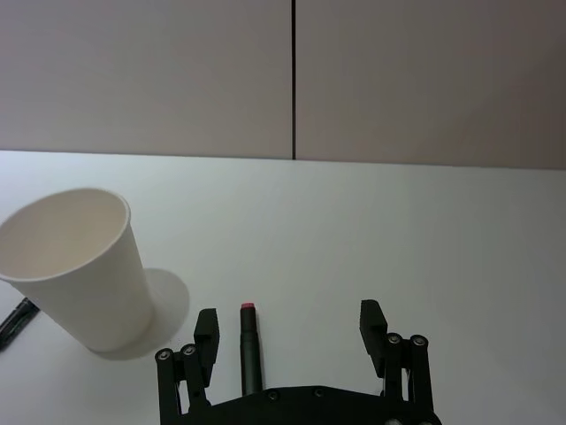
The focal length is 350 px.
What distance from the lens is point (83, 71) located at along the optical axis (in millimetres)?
432

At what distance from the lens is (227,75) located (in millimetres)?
419

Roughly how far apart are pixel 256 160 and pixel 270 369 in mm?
291

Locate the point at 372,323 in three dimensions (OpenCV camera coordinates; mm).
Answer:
(40, 49, 153)

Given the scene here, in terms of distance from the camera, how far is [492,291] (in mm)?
321

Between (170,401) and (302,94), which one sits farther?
(302,94)

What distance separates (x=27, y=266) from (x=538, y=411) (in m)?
0.377

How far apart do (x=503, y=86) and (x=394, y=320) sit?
293mm

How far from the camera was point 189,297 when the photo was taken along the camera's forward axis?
32.3cm

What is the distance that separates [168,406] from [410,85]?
1.320 ft

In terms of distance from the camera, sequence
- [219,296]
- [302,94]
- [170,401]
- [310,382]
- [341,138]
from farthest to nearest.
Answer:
[341,138] > [302,94] > [219,296] > [310,382] > [170,401]

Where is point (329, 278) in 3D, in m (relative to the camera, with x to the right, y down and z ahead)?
(0.047, 0.064, 0.338)

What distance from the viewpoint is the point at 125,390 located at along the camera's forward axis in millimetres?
264

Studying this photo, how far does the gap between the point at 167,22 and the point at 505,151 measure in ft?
1.440

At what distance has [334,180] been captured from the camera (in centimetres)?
45.0

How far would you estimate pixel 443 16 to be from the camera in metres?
0.351

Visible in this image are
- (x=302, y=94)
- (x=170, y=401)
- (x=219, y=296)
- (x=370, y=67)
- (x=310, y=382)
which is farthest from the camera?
(x=302, y=94)

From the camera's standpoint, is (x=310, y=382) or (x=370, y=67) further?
(x=370, y=67)

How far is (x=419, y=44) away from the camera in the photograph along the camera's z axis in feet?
1.218

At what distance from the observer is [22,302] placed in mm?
315

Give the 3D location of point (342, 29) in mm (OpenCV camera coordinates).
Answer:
(66, -196, 371)

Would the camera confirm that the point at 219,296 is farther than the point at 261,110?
No

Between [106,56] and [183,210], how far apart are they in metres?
0.209
